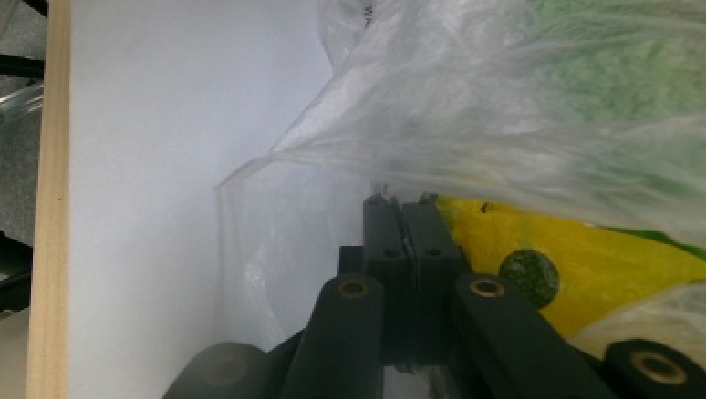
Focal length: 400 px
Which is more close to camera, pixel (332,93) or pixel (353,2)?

Of pixel (332,93) and pixel (353,2), the shallower in depth is pixel (332,93).

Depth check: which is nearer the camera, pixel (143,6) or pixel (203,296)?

Of pixel (143,6) and pixel (203,296), the shallower in depth is pixel (203,296).

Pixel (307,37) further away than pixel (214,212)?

yes

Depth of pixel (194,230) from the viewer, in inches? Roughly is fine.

The distance from the camera to pixel (194,230) comes out to 5 in.

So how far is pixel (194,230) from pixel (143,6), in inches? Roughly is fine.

A straight line from pixel (194,230) to pixel (143,6) would be 5 in long.

